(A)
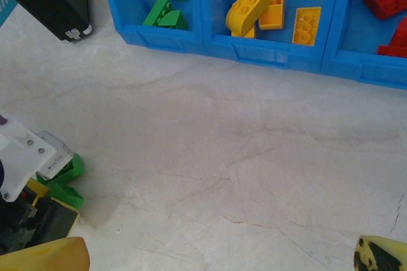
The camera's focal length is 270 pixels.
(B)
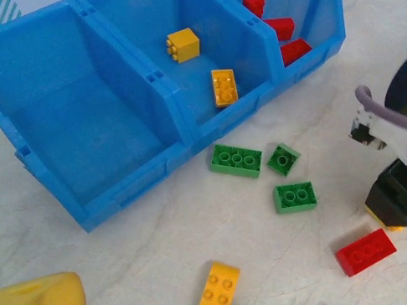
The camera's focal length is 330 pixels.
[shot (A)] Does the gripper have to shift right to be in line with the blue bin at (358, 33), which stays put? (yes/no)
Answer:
Yes.
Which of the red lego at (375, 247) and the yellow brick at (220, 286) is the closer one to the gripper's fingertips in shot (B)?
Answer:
The yellow brick.
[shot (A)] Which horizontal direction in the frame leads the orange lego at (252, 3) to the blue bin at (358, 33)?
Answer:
Right.
